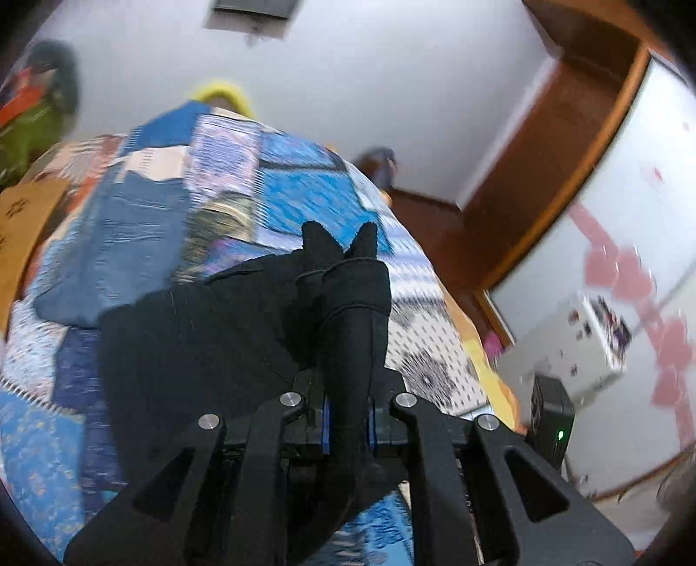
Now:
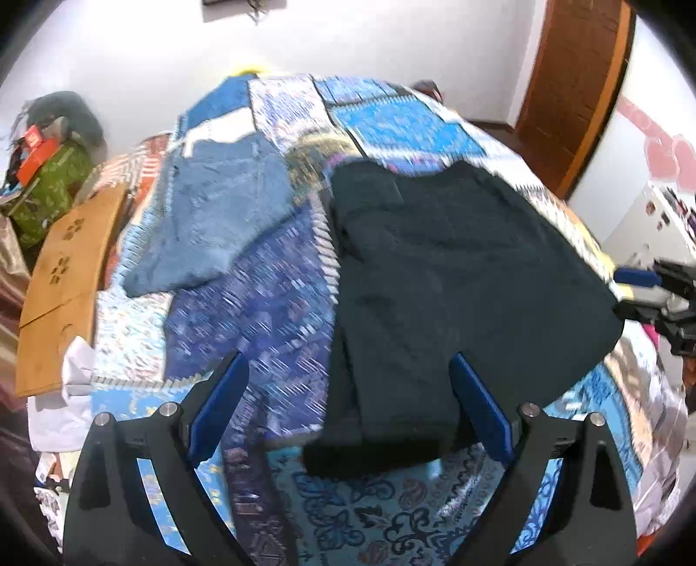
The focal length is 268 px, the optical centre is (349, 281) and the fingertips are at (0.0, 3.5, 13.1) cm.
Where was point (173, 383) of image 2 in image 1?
[56, 408]
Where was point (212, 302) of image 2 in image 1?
[92, 351]
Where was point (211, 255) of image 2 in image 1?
[101, 305]
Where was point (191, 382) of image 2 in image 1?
[67, 413]
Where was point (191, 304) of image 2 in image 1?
[77, 345]
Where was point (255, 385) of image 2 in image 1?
[102, 440]
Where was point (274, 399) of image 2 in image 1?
[110, 457]
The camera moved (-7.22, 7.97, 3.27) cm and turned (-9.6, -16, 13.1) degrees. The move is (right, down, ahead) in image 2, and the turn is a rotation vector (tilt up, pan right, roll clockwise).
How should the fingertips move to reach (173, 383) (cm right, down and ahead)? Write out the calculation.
Same point in image 1: (56, 408)
Lens distortion: too large to triangulate
Estimated depth ≈ 20.1 cm
Right of the camera ≈ -16.8 cm
Down from the camera ≈ 9.7 cm
Offset = (right, down, depth) - fingertips = (-16.8, 9.7, 20.1) - (0.0, 3.5, 13.1) = (-16.8, 6.2, 7.0) cm
Between the fingers? no
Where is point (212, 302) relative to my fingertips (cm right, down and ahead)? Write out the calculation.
Same point in image 1: (92, 351)
Lens distortion: too large to triangulate
Estimated depth ≈ 24.3 cm
Right of the camera ≈ -13.8 cm
Down from the camera ≈ 2.1 cm
Offset = (right, down, depth) - fingertips = (-13.8, 2.1, 24.3) - (0.0, 3.5, 13.1) = (-13.8, -1.4, 11.2) cm
Between the fingers? no
